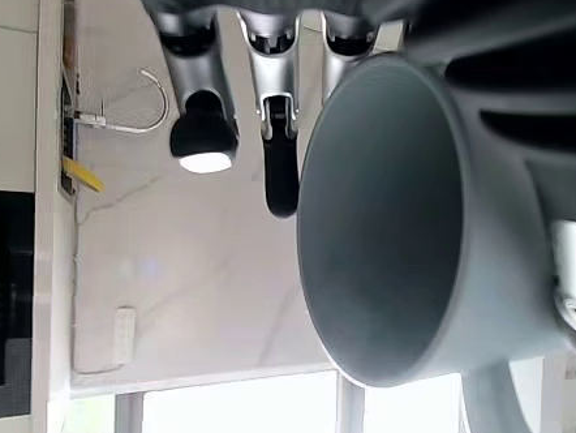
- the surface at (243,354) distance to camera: 163.8 cm.
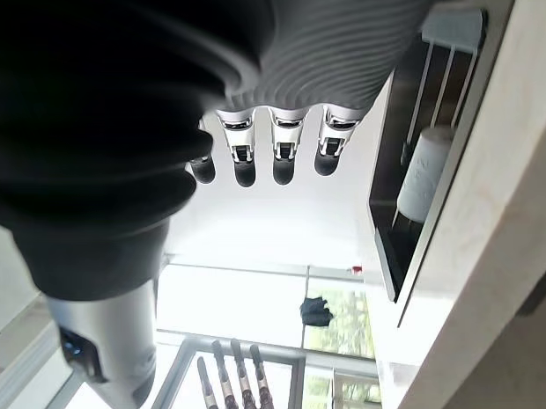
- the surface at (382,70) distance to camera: 9.5 cm.
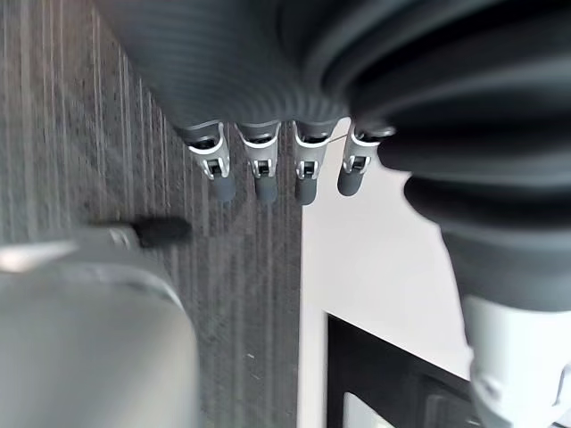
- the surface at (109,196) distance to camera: 52.5 cm.
